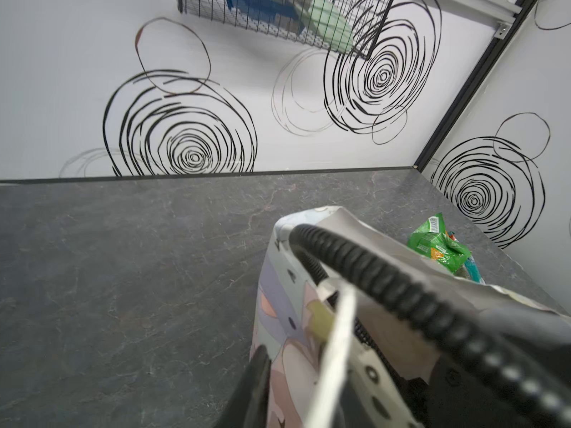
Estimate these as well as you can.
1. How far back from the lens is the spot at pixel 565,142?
The depth is 52.7 cm.
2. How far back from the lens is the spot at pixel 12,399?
The depth is 26.0 cm.
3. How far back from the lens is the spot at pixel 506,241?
The depth is 64.5 cm.
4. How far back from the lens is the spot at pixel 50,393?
The depth is 26.8 cm.
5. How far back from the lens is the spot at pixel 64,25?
The depth is 38.1 cm.
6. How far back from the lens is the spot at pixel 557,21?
The depth is 52.8 cm.
